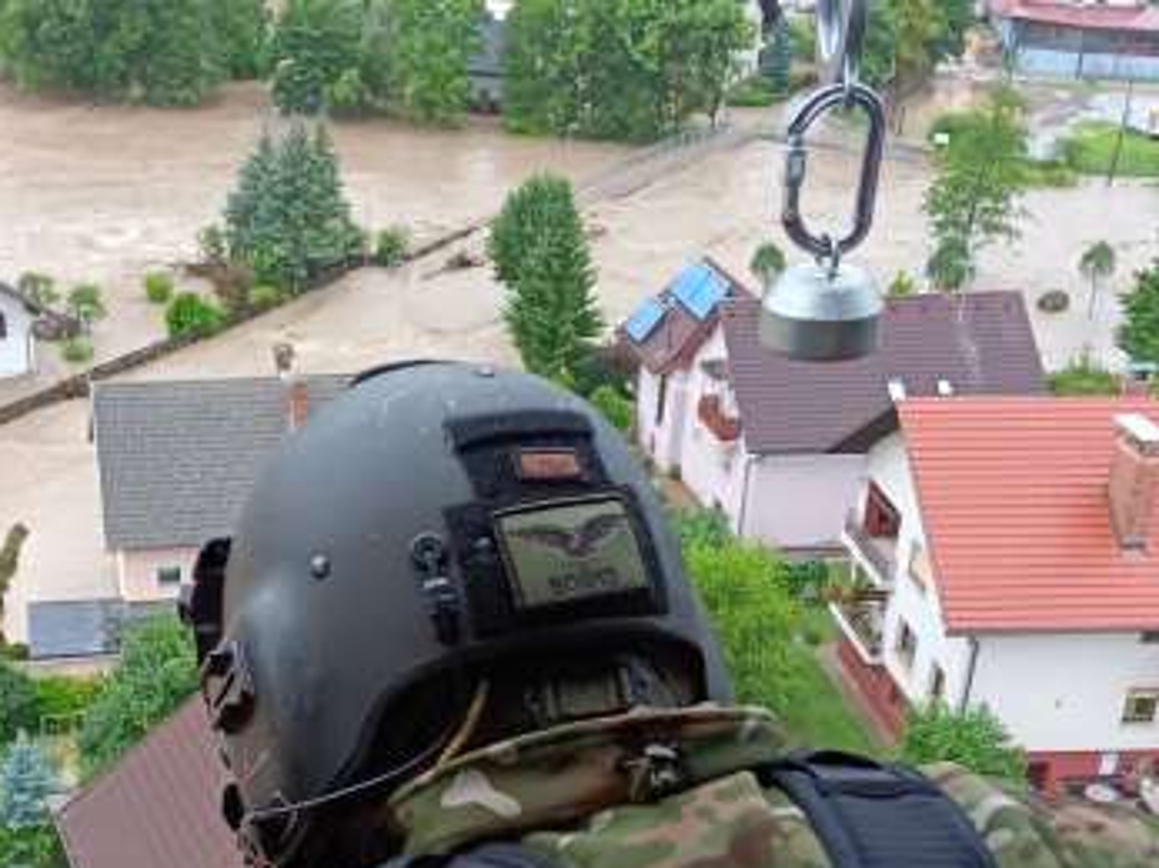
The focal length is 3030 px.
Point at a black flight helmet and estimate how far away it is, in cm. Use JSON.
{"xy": [425, 585], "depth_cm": 139.5}
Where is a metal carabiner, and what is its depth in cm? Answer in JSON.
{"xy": [866, 165], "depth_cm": 179.1}
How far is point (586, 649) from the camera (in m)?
1.385
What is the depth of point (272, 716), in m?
1.468
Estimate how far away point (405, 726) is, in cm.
140.9
